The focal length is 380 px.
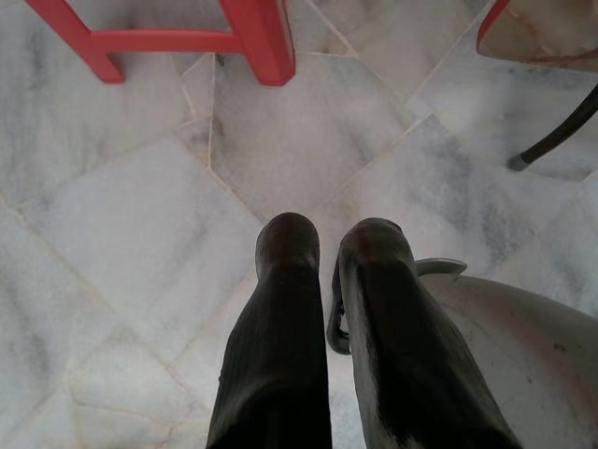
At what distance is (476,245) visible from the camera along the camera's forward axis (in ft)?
2.101

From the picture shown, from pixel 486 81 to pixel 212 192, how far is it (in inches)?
19.73

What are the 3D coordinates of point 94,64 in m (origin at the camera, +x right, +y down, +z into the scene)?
(-0.320, -0.245, 0.583)

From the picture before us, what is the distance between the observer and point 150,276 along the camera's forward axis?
65.1cm

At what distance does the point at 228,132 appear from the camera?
0.648m

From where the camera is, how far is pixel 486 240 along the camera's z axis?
2.100 ft

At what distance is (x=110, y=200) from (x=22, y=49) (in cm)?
30.6

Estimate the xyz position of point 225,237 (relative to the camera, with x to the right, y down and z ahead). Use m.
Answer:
(-0.130, 0.024, 0.647)

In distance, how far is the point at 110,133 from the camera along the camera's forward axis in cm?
65.3

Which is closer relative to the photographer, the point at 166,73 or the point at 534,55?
the point at 534,55

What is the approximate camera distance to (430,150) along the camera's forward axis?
0.642 m

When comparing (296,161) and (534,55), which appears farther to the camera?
(296,161)

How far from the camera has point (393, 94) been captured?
0.644 meters

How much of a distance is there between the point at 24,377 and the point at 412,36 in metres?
0.894

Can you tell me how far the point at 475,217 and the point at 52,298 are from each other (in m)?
0.741

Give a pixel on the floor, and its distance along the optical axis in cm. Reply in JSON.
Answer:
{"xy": [140, 242], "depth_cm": 65.2}

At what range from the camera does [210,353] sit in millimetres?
647
